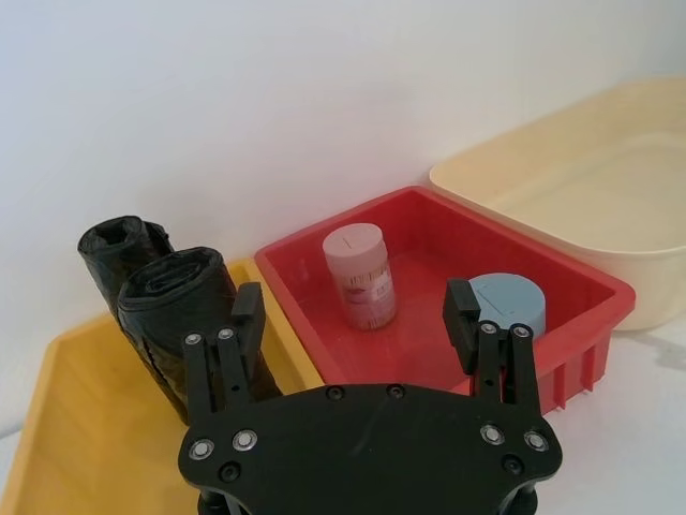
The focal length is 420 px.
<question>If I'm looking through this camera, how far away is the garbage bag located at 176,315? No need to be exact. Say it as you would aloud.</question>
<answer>Nineteen centimetres.</answer>
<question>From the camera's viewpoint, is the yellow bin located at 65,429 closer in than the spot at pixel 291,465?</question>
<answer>No.</answer>
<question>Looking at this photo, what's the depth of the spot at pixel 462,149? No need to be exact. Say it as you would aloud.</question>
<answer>Forty-nine centimetres.</answer>
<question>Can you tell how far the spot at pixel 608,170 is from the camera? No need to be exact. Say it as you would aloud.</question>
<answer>Fifty-six centimetres.</answer>
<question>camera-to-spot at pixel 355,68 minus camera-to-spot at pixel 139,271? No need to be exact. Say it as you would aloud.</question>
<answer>Nineteen centimetres.</answer>
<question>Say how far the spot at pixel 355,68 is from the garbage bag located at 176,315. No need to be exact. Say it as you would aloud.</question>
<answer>Thirty centimetres.</answer>
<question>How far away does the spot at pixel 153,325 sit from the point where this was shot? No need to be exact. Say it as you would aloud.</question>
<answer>Nineteen centimetres.</answer>
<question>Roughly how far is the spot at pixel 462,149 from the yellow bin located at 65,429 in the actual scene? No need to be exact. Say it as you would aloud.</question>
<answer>Forty-six centimetres.</answer>
